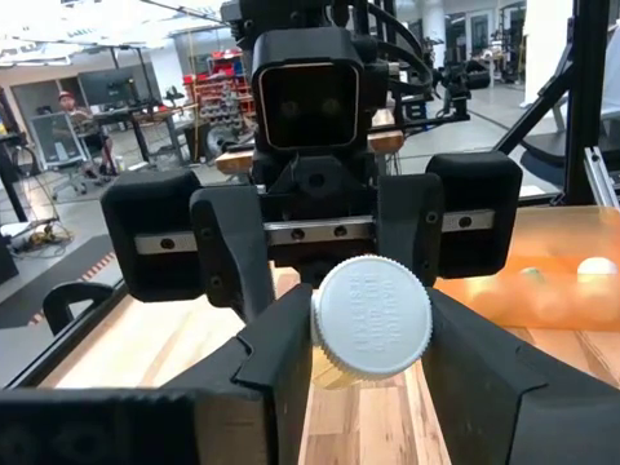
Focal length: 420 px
* **the spot at pixel (x=490, y=120) distance from lens:** 4.02 m
* **est. distance the spot at pixel (x=580, y=392) to the spot at pixel (x=379, y=89):** 0.16 m
* **distance camera to the spot at pixel (x=288, y=351):** 0.07 m
* **farthest of the spot at pixel (x=580, y=392) and the spot at pixel (x=212, y=39):** the spot at pixel (x=212, y=39)
* **spatial distance the spot at pixel (x=288, y=351) to the spot at pixel (x=44, y=109):** 5.85 m
